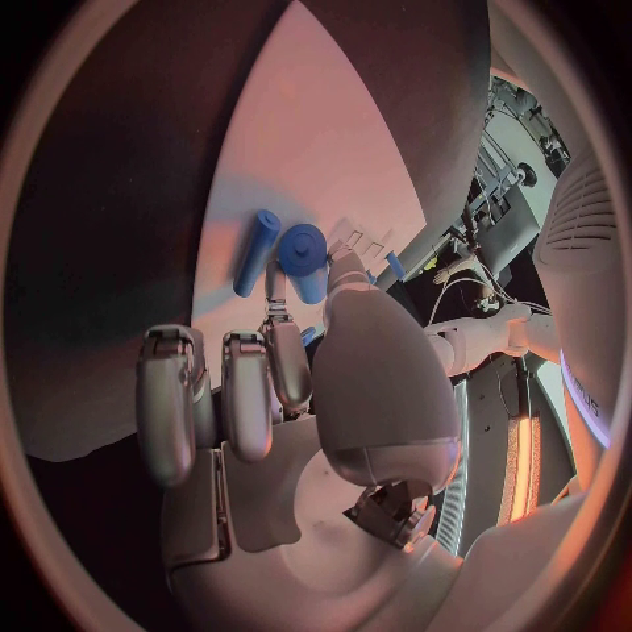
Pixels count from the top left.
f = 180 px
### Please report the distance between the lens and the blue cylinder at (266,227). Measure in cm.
8.6cm

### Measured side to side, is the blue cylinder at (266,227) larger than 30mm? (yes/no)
no

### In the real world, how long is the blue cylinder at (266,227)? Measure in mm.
50mm

